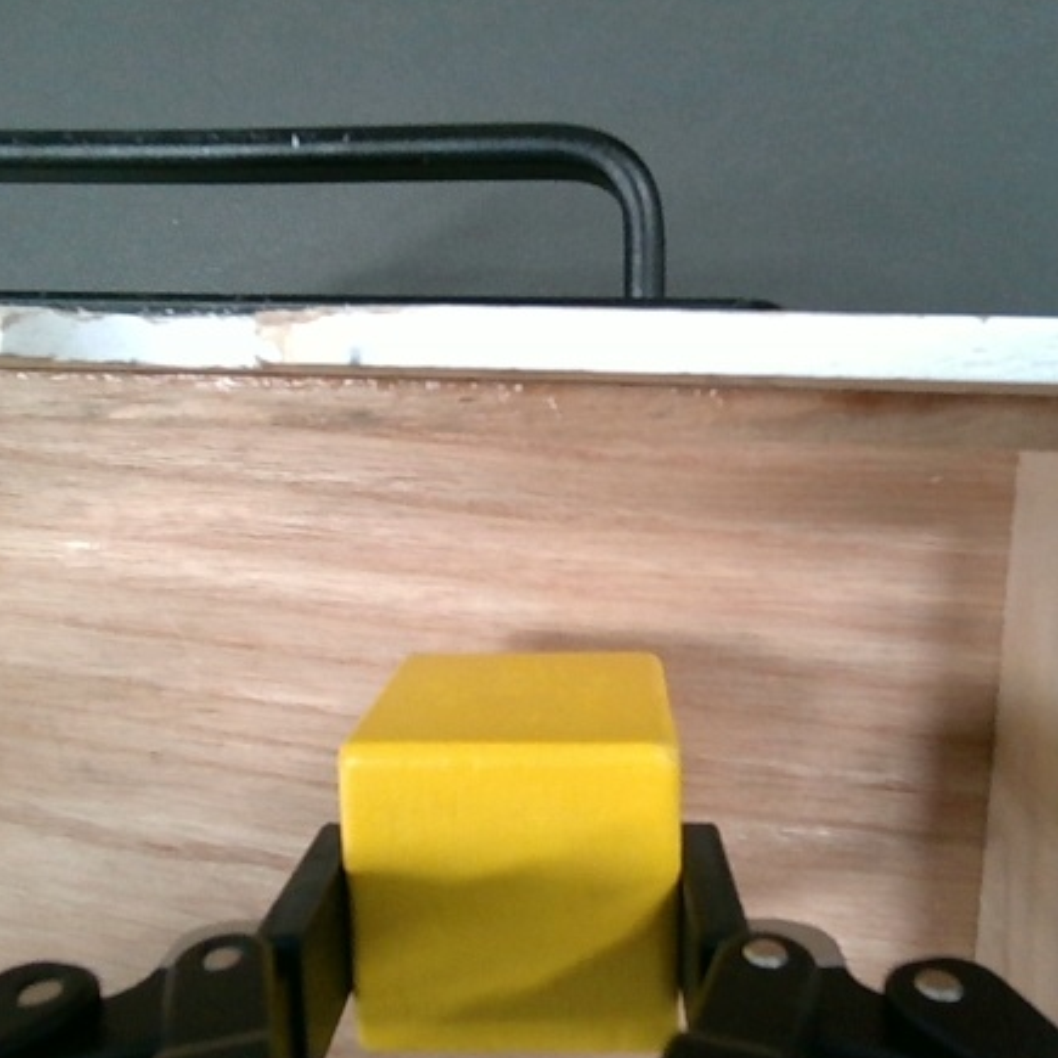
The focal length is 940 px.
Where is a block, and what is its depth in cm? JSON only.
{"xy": [509, 781], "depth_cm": 13.3}
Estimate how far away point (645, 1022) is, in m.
0.136
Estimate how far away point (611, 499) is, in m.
0.201
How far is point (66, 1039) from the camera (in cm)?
10.5
